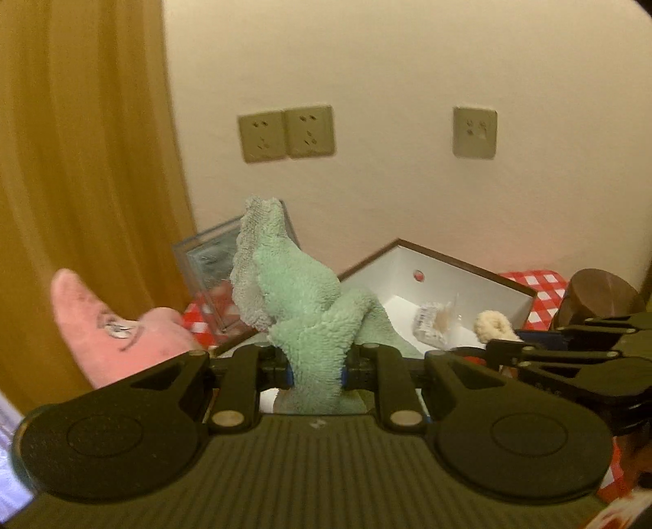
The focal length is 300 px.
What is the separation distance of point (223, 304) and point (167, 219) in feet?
0.655

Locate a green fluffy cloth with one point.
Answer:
(301,301)

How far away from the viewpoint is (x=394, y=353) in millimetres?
96

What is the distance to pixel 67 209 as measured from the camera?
279 millimetres

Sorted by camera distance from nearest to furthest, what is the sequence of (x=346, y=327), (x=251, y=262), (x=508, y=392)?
(x=508, y=392) → (x=346, y=327) → (x=251, y=262)

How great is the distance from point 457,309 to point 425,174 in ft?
0.790

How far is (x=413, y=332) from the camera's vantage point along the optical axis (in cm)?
44.6

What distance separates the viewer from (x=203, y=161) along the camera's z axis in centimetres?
54.5

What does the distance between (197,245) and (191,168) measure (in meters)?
0.211

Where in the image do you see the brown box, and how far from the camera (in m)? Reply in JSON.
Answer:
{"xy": [468, 268], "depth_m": 0.406}

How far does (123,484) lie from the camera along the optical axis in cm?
3.4

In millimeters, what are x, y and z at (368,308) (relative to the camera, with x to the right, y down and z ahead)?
(24, 24, 143)

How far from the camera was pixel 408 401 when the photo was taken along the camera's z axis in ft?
0.216

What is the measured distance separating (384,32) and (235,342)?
517 mm

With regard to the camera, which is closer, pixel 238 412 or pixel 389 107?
pixel 238 412

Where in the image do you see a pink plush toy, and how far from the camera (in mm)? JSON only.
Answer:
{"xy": [109, 333], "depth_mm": 276}

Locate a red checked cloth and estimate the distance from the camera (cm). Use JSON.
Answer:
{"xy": [537, 280], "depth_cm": 52.0}

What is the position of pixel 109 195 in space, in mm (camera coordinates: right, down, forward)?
(-299, -89, 358)

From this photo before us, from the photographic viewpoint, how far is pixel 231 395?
0.229ft

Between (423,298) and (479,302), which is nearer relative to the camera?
(479,302)

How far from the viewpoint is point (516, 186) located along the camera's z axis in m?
0.483
